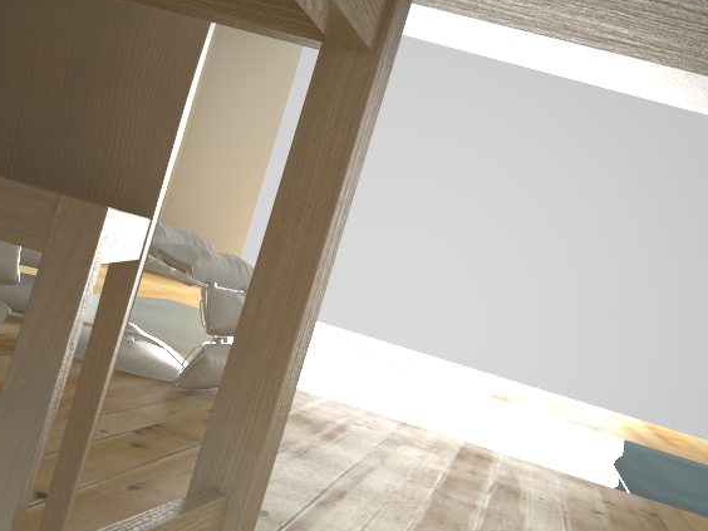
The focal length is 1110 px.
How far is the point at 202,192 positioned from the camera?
30.5 ft

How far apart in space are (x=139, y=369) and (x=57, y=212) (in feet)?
7.60

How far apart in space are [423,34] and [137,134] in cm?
783

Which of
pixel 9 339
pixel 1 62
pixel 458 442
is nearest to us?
pixel 1 62

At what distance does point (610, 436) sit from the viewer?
606 cm

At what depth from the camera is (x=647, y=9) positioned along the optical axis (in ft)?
2.98

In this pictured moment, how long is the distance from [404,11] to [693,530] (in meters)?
2.72

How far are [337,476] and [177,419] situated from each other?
411 millimetres

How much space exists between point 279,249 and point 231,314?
215 centimetres

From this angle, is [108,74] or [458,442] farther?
[458,442]

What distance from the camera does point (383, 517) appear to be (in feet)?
7.20

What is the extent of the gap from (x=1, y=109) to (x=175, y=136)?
0.20 m

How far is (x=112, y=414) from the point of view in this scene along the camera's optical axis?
8.02 feet

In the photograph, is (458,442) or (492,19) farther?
(458,442)

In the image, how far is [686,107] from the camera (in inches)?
341

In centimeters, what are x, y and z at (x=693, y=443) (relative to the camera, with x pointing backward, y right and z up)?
(-762, 235, -123)

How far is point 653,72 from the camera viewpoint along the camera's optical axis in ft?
25.9

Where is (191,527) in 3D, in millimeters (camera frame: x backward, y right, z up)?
(-869, -127, -205)

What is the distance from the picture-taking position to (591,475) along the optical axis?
3961 millimetres

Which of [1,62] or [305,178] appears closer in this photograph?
[305,178]

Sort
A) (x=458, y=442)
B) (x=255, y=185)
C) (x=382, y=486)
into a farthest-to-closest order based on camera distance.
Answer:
(x=255, y=185) → (x=458, y=442) → (x=382, y=486)

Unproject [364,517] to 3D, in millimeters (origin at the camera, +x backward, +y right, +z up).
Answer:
(-2144, 21, -487)

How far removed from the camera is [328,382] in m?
4.49
